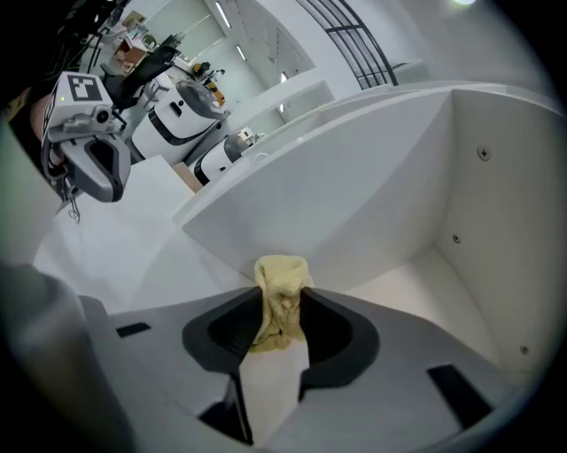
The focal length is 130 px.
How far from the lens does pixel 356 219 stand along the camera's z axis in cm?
11.3

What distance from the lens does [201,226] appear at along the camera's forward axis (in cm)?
10.6

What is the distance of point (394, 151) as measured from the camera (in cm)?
7.6

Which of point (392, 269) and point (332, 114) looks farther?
point (332, 114)

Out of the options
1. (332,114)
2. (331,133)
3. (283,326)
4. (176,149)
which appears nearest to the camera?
(331,133)

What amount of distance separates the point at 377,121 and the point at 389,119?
0.035 feet

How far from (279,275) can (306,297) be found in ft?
0.089

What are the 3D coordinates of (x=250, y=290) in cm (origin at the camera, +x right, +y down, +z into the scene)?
(-2.5, 5.0, 9.1)

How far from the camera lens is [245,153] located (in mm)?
435

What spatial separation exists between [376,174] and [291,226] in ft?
0.262

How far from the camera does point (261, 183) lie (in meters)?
0.087

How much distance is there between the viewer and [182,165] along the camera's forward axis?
2.684 ft

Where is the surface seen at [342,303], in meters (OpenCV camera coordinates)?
(0.033, 0.046, 0.067)

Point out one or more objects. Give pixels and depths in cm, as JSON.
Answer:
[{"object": "cloth", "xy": [284, 271], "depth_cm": 10.4}]

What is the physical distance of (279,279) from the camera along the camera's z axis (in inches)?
3.89

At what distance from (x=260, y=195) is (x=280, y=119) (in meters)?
5.932

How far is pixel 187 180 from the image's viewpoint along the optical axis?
803 mm

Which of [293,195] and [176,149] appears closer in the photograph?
[293,195]
